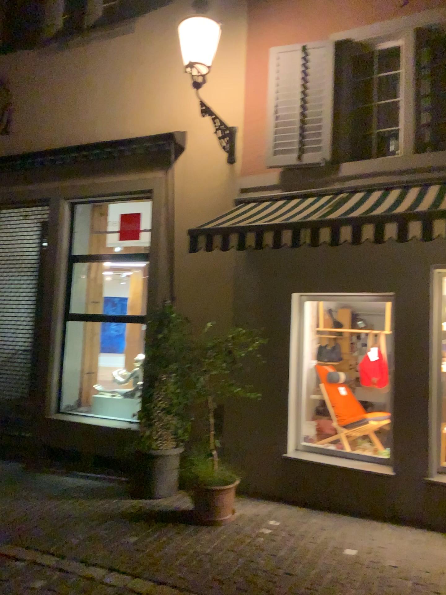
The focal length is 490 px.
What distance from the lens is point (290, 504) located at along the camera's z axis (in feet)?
16.3

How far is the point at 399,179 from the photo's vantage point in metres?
4.89

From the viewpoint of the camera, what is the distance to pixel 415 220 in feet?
12.3

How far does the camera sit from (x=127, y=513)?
15.2 feet

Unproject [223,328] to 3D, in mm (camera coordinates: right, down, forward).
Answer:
(9, 350, 4715)

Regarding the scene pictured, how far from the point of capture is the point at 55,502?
16.1ft

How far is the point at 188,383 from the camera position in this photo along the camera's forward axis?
4.50m

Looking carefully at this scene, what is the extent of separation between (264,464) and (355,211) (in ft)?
8.66

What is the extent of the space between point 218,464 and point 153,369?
1150mm

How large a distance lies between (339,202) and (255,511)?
3.05m

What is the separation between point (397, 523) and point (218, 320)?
2519 mm

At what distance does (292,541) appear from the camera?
414 cm

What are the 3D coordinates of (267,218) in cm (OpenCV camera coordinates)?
(39, -64, 433)

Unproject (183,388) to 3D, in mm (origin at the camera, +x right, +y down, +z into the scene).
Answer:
(-352, 885, 4504)

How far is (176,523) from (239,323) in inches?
74.9

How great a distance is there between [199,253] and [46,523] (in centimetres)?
282

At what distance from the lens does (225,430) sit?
196 inches

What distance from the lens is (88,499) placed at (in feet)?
16.2
